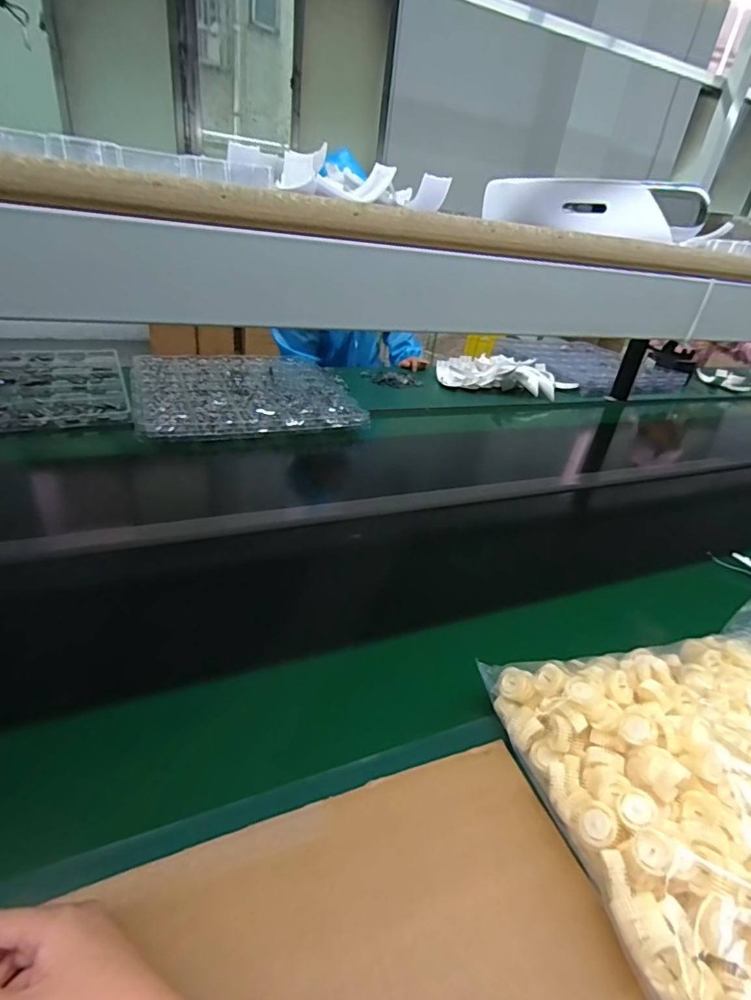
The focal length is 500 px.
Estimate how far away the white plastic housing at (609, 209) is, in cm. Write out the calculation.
Edges: (483, 197), (707, 216)
Physical span: about 24.2 cm
Span in the image = sqrt((707 - 483)^2 + (216 - 197)^2) = 225 px
Distance = focal length * physical span / span in the image = 500 * 24.2 / 225 = 53.8 cm
